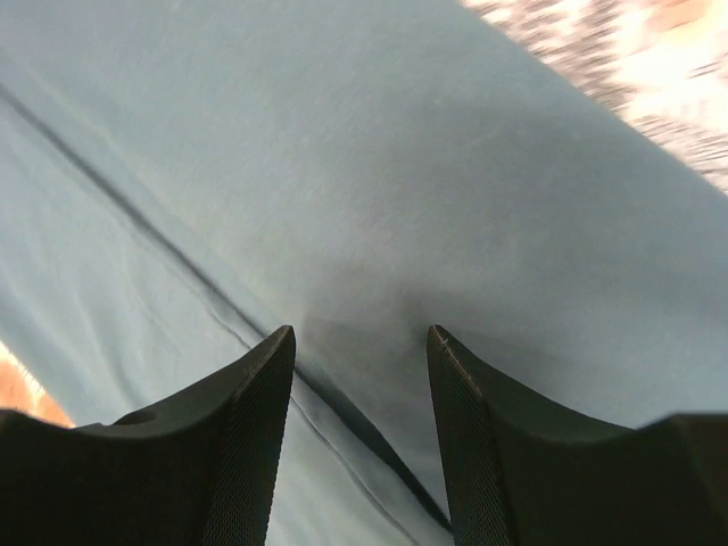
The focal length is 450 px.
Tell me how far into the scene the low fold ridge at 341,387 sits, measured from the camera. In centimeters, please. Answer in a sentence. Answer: The estimated depth of the low fold ridge at 341,387 from the camera is 17.2cm.
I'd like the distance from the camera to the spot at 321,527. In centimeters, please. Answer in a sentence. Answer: The distance between the lens and the spot at 321,527 is 19.1cm.
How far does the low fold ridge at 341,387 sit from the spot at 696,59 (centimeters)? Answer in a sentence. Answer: The segment joining the spot at 696,59 and the low fold ridge at 341,387 has a length of 14.7cm.
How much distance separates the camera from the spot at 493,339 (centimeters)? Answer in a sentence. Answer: The depth of the spot at 493,339 is 14.5cm.
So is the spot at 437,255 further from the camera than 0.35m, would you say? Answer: No
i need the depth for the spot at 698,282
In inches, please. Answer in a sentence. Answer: Seen from the camera, the spot at 698,282 lies at a depth of 4.7in.
